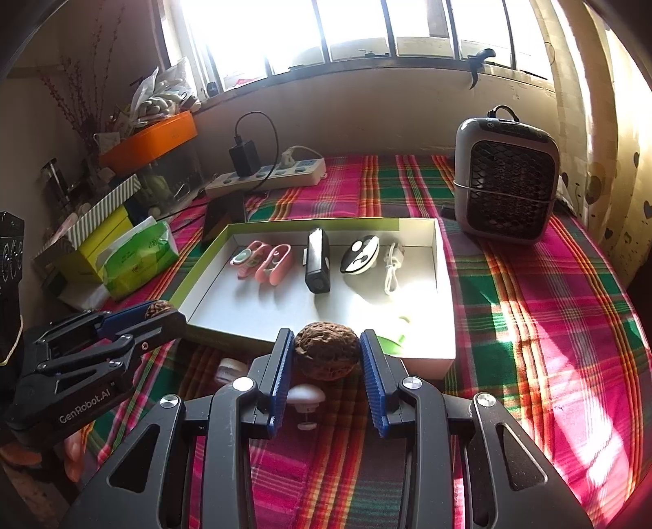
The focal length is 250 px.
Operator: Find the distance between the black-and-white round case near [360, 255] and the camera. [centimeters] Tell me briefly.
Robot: It's 23.0 centimetres away.
